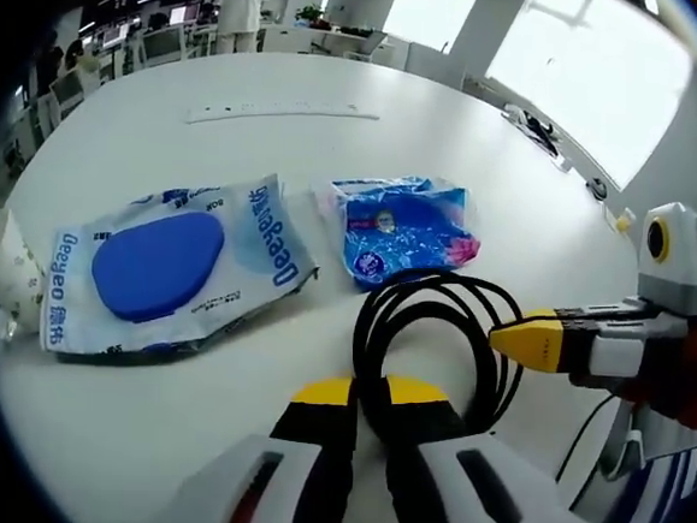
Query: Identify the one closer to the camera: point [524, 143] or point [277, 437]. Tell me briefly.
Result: Point [277, 437] sits closer.
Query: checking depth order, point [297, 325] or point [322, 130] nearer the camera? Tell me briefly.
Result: Closer: point [297, 325]
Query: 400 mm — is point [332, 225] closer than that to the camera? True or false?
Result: true
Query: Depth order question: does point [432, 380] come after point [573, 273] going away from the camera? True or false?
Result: false
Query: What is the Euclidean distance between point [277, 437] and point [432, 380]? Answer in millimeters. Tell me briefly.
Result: Estimated: 113 mm.
